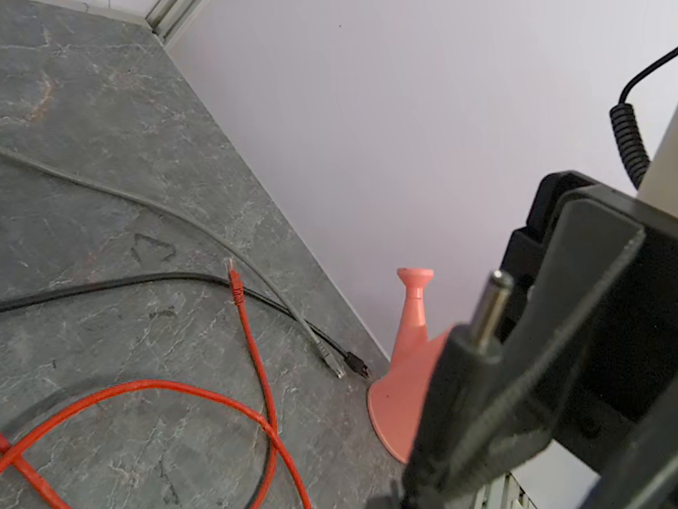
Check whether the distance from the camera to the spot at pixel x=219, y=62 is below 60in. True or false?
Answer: true
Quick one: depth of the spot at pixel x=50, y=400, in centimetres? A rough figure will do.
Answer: Somewhere near 38cm.
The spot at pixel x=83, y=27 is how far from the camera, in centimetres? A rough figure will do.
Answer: It's about 64cm away.
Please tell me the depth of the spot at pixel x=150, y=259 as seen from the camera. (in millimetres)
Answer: 508mm from the camera.
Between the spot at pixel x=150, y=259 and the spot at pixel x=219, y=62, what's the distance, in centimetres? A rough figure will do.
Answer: They're about 38cm apart.
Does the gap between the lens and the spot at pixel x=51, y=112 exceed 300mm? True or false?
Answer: true
